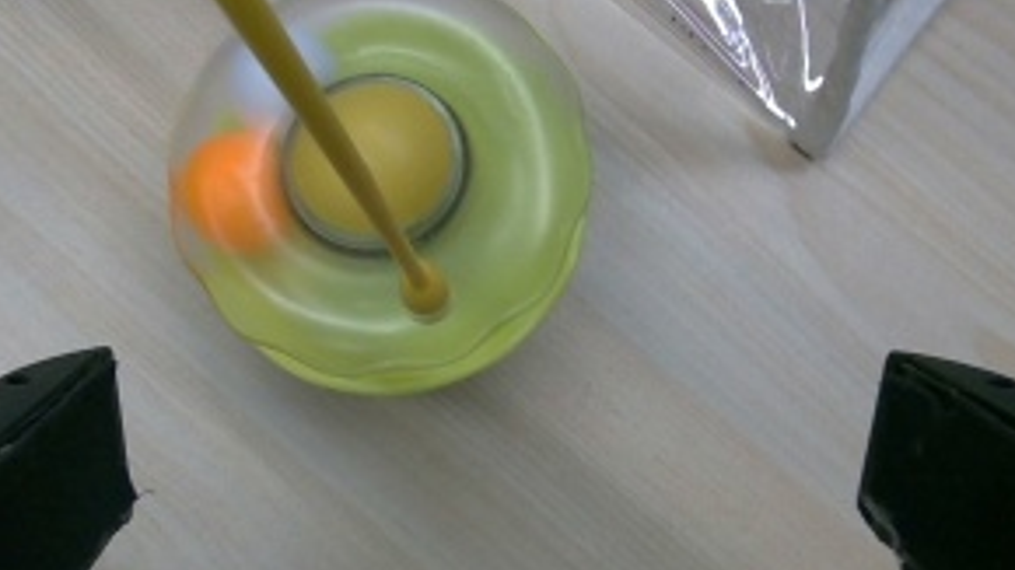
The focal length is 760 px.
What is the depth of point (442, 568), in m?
0.194
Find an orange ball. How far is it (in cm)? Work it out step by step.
Position in the image: (229, 183)
Opposite edges: (214, 140), (242, 252)
Size in the image = √((242 - 214)² + (252 - 140)²) = 115 px
Real size ≈ 2.3 cm
Depth = focal length · real size / size in the image = 760 · 2.3 / 115 = 15.2 cm
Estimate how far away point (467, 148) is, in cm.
14.7
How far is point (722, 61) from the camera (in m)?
0.212
